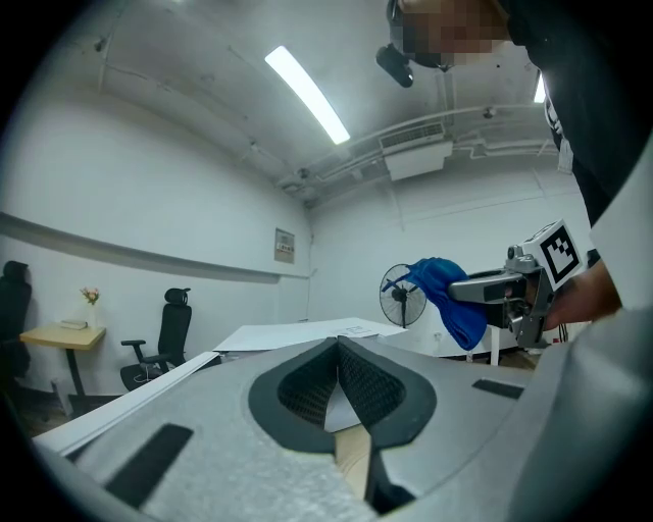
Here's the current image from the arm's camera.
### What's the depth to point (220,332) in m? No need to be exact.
1.5 m

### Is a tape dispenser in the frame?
no

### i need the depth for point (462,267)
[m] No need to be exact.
1.7 m

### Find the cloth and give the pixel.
(446,301)

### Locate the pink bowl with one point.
not in frame

